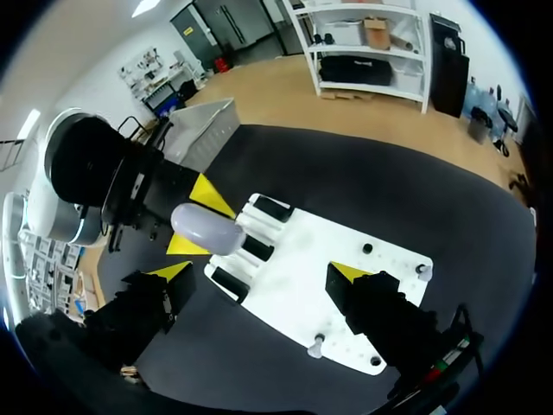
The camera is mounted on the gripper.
is the case at pixel (207, 229) over 2 inches wide
A. Yes B. No
Answer:
B. No
Please tell me the depth of the case at pixel (207, 229) as seen from the camera.
A. 4.3 inches B. 6.6 inches
Answer:
A. 4.3 inches
